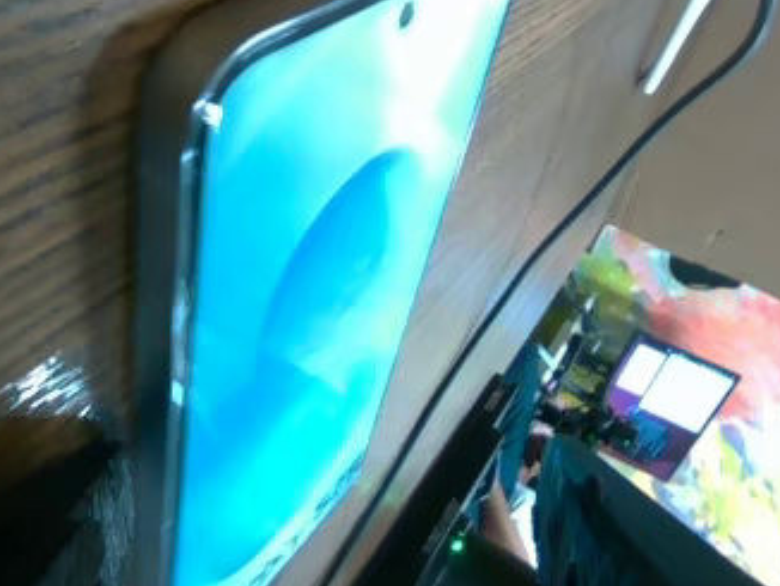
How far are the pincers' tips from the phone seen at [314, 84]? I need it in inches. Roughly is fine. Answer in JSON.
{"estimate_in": 2}
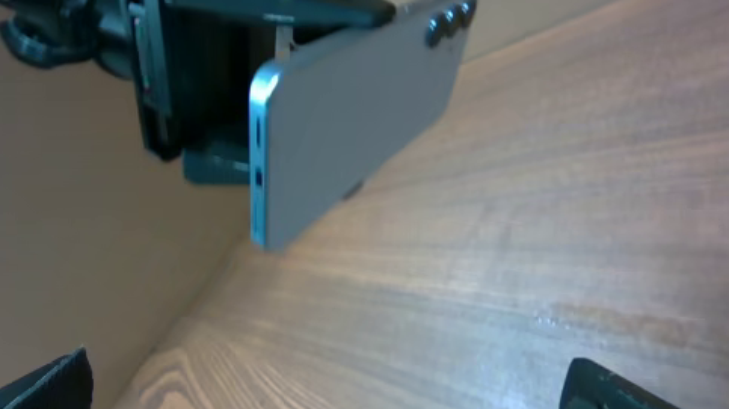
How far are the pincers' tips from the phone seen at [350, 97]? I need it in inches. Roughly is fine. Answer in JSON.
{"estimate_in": 4}
